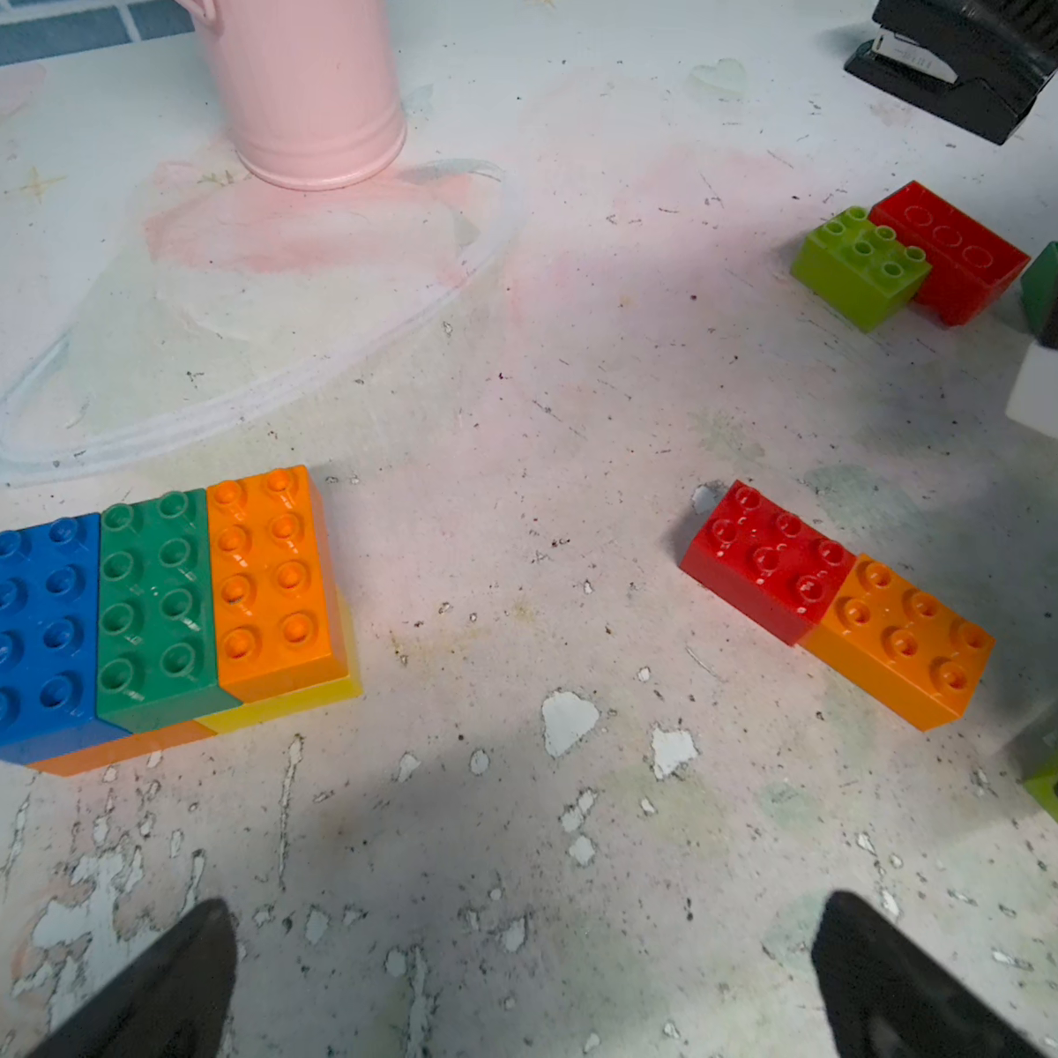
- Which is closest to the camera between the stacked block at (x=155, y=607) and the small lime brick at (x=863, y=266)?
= stacked block
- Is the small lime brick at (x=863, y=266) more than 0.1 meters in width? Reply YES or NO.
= NO.
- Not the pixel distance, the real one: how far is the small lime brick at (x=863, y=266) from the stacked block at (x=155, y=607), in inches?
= 11.9
